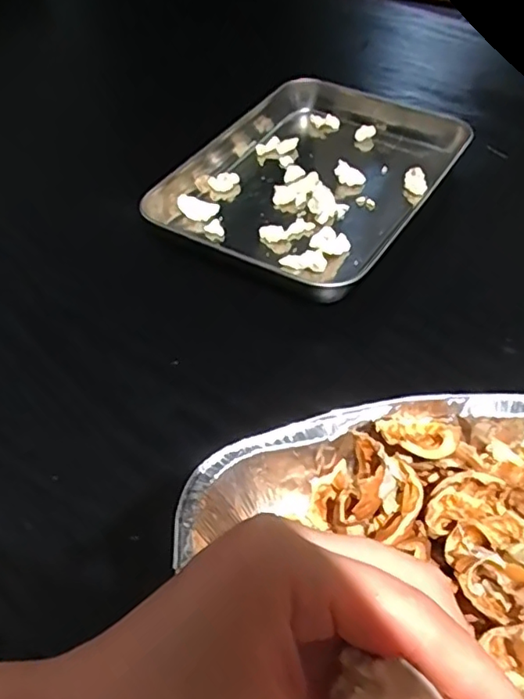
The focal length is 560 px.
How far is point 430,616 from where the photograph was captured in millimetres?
137

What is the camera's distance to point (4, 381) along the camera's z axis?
32.8 cm

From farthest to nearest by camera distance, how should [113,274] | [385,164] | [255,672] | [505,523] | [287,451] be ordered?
1. [385,164]
2. [113,274]
3. [287,451]
4. [505,523]
5. [255,672]

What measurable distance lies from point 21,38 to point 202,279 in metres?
0.703

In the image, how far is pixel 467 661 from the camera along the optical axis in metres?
0.135

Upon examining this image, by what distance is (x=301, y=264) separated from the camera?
0.384 meters

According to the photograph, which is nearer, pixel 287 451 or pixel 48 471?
pixel 287 451

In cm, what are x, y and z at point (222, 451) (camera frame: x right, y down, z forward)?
(-1.9, 4.8, 26.2)

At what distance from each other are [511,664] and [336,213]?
1.015 ft

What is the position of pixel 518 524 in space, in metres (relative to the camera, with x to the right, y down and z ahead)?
(0.105, 0.072, 0.230)

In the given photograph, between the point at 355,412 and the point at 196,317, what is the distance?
165 mm

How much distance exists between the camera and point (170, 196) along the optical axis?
43.0cm

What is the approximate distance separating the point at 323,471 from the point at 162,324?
0.562 feet

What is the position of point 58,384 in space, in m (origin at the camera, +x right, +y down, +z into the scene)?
(-0.120, 0.020, 0.329)

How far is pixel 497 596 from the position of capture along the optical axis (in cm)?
21.5

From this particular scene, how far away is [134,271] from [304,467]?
0.200 metres

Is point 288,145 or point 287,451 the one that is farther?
point 288,145

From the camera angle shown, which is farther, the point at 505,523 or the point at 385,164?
the point at 385,164

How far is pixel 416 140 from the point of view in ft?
1.586

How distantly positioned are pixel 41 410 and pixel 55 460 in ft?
0.107

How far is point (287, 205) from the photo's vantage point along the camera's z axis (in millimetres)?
433

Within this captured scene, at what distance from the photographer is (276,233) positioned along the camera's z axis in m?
0.407

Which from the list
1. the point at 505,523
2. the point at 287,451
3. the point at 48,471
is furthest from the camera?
the point at 48,471
